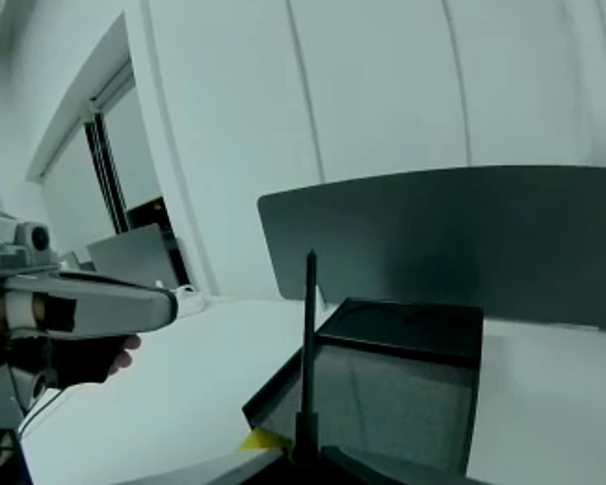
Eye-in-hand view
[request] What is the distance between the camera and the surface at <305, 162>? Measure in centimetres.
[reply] 64.6 cm
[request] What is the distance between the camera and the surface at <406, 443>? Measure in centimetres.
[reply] 18.1 cm
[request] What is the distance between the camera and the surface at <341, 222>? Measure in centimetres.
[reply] 50.7 cm
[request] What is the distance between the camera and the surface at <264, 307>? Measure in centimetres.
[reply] 65.4 cm
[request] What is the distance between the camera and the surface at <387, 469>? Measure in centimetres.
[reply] 7.0 cm
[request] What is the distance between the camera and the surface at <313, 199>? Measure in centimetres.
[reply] 52.1 cm
